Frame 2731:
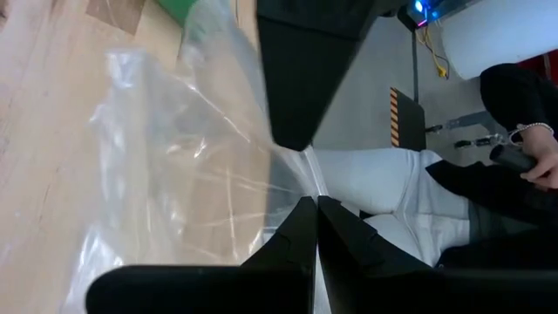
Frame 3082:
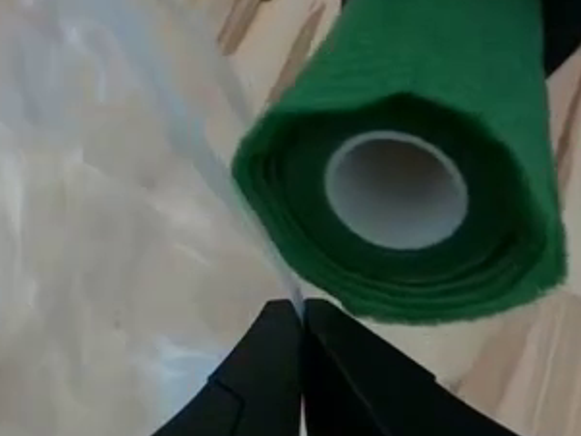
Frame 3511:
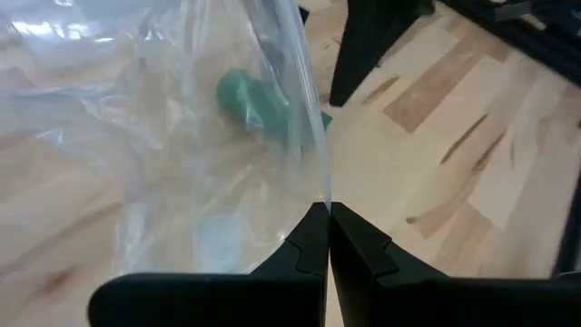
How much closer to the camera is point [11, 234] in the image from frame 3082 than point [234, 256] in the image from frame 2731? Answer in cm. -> 5.5
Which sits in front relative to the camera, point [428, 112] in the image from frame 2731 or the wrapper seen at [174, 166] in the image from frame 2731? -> wrapper seen at [174, 166] in the image from frame 2731
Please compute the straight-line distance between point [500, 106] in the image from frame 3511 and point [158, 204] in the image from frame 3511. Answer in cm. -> 45.1
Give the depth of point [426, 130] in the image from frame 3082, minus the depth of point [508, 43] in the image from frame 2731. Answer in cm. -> -242.4
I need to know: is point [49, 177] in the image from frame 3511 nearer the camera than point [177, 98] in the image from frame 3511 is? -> yes
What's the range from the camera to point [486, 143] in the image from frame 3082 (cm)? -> 8.8
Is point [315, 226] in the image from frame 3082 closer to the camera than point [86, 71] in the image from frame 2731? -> yes
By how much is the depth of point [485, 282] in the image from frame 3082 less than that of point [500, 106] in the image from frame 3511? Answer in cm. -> 31.1
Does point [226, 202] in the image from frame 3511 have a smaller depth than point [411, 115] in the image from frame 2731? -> yes
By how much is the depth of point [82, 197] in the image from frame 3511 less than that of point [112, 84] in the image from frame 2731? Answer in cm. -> 4.9
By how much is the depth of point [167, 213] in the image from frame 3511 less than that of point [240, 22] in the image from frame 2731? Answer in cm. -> 14.8
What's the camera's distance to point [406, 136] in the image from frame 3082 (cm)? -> 9.2
